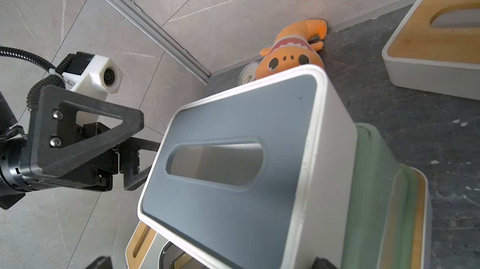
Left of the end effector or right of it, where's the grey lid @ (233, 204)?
right

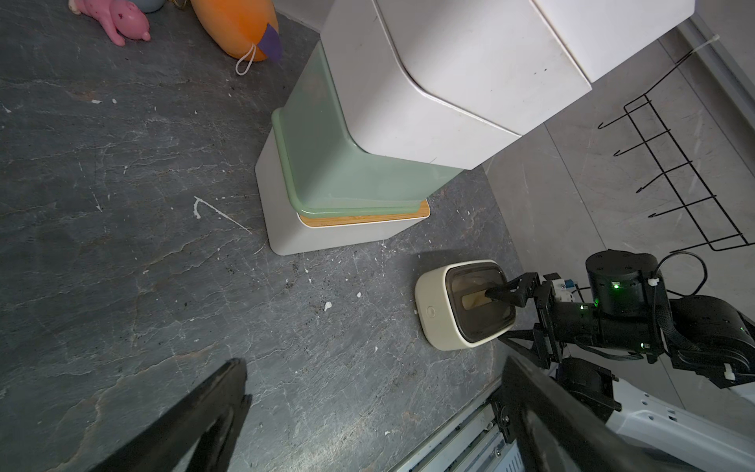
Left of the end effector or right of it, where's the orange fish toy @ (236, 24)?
left

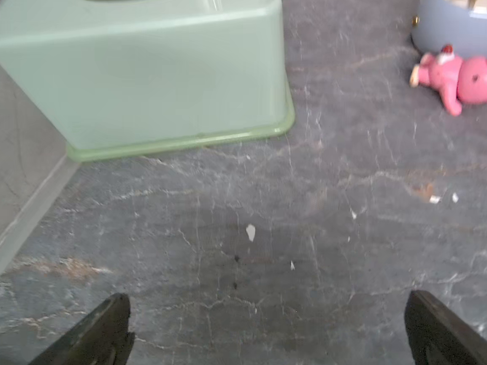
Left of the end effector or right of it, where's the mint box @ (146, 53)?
left

